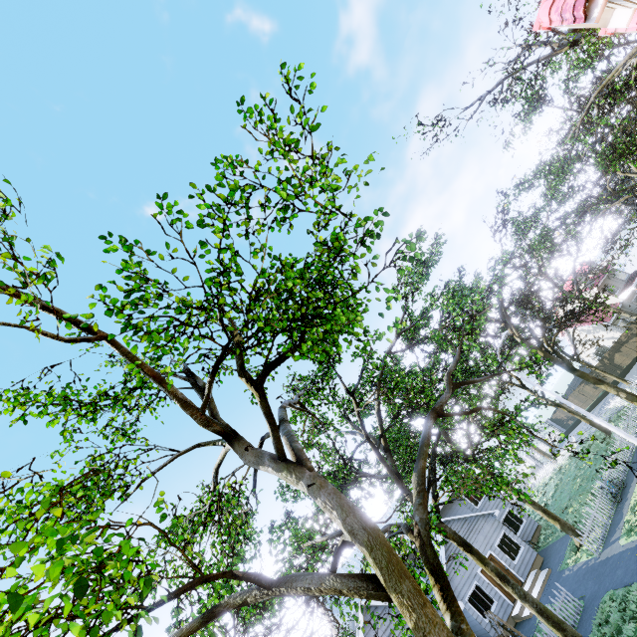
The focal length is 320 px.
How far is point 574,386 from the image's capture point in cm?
4888

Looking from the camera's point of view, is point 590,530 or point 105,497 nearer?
point 105,497

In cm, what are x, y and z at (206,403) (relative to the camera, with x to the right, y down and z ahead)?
(-237, 180, 674)

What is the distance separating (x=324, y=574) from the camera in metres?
4.82

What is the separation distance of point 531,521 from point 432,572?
2830 centimetres

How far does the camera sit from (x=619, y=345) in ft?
113

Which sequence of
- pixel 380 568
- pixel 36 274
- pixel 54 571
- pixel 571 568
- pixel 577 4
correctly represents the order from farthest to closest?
pixel 571 568
pixel 577 4
pixel 36 274
pixel 380 568
pixel 54 571

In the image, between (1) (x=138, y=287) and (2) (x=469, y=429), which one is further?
(2) (x=469, y=429)

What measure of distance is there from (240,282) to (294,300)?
1032mm

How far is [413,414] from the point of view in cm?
1529

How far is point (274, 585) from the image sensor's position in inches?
201

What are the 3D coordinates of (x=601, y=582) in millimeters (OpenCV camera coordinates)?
(12183, 11369, 13703)

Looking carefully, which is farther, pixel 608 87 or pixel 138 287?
pixel 608 87

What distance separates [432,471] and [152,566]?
577 inches

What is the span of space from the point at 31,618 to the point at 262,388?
4028mm

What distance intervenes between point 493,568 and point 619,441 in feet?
45.1

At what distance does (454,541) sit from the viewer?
13117mm

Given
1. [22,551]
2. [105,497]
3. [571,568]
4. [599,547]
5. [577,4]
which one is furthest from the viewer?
[571,568]

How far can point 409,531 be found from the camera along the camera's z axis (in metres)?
5.20

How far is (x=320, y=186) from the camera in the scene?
667 cm

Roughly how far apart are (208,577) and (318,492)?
2.00m

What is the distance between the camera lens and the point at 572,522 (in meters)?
20.4

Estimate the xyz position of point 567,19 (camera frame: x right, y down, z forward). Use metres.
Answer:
(4.39, -5.26, 5.61)
